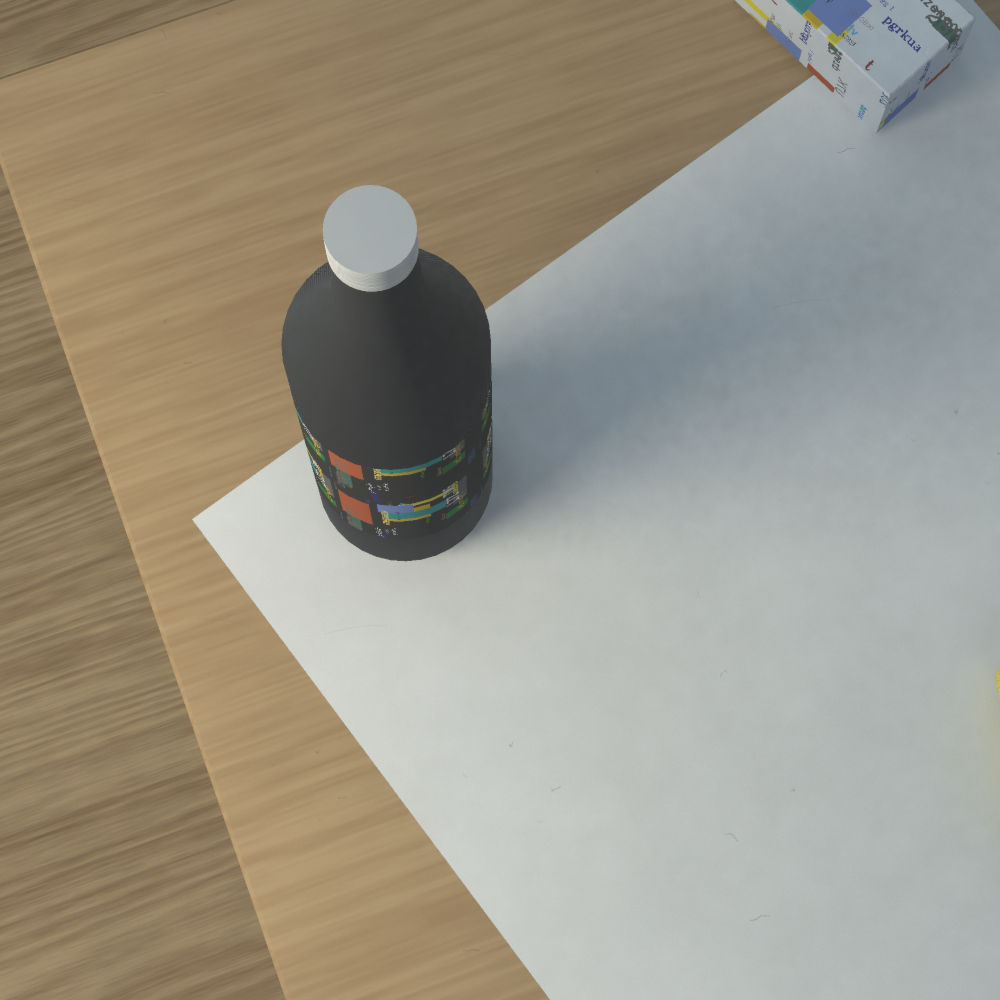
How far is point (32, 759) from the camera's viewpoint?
1702 millimetres

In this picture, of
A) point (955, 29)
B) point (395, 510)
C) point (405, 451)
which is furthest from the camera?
point (955, 29)

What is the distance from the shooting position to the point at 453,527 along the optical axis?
1043 mm

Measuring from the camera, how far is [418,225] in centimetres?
111.3

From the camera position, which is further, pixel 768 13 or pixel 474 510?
pixel 768 13

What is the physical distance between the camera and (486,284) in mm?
1106

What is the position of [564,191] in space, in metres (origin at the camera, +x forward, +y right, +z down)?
(1.117, 0.029, -0.138)

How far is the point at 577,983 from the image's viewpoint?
40.48 inches

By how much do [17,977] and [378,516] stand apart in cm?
78.4

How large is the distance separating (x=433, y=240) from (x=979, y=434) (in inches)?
10.06

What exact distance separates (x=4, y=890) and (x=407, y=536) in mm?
756

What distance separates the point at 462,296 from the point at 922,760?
0.31 metres

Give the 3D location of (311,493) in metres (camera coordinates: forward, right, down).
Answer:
(1.081, -0.082, -0.003)

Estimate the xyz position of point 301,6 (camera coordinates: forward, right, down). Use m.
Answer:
(1.140, -0.091, -0.226)

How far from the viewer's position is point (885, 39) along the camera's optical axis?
1090 millimetres

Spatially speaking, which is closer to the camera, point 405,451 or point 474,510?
point 405,451

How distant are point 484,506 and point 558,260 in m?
0.12

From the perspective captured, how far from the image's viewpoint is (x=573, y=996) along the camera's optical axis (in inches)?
40.43

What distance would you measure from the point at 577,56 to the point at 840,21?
0.12m

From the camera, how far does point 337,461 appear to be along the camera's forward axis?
3.078ft

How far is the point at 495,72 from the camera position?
113.1 centimetres

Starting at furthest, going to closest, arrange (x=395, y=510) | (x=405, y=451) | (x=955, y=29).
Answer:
1. (x=955, y=29)
2. (x=395, y=510)
3. (x=405, y=451)

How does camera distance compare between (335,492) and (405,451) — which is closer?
(405,451)
